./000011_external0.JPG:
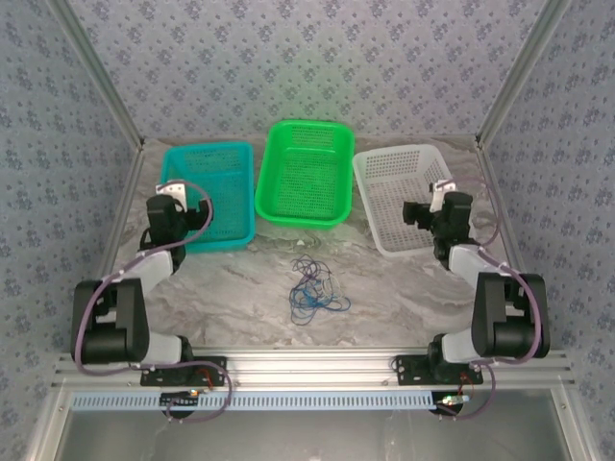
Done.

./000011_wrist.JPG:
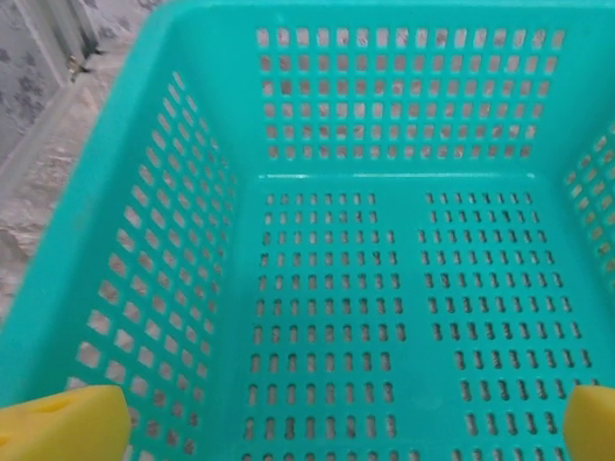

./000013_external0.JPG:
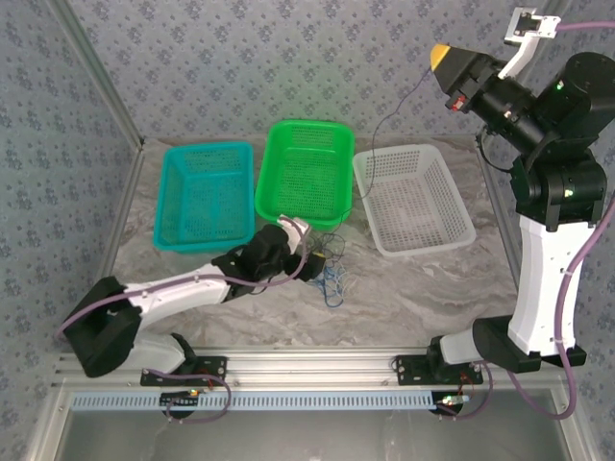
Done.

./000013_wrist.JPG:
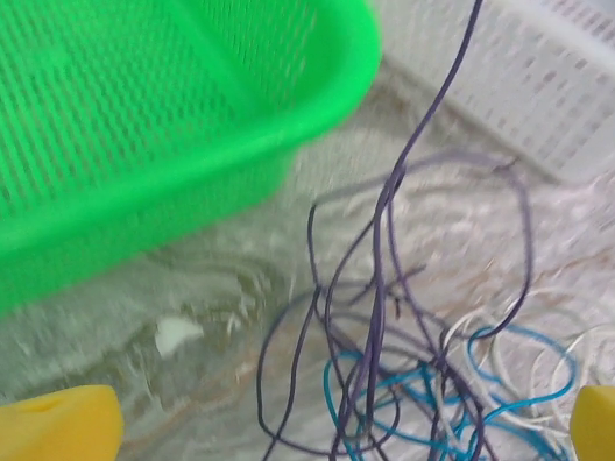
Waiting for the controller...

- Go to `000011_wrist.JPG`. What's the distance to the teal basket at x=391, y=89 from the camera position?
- About 10.1 in.
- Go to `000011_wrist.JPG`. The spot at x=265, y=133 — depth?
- About 10.9 in.
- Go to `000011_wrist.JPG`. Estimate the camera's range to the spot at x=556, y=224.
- About 10.3 in.
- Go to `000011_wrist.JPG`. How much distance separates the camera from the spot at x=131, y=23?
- About 17.3 in.
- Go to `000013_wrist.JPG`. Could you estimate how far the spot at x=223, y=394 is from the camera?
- About 8.1 in.
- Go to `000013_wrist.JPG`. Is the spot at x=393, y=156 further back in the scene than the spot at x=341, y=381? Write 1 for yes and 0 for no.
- 1
